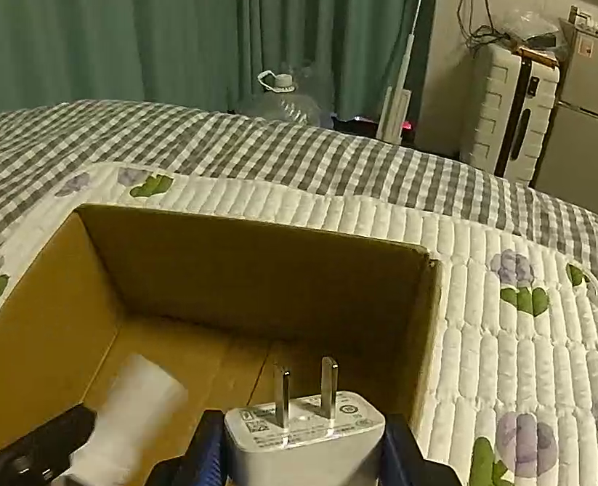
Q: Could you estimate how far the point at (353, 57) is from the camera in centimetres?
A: about 199.7 cm
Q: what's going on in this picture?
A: a gripper is holding a white plug charger over an open cardboard box on a bed with a quilted floral cover, with green curtains and a white suitcase in the background.
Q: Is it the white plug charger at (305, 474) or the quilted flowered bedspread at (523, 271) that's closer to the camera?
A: the white plug charger
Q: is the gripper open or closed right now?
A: it's closed around a white charger.
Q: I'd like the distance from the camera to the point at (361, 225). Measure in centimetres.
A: about 39.1 cm
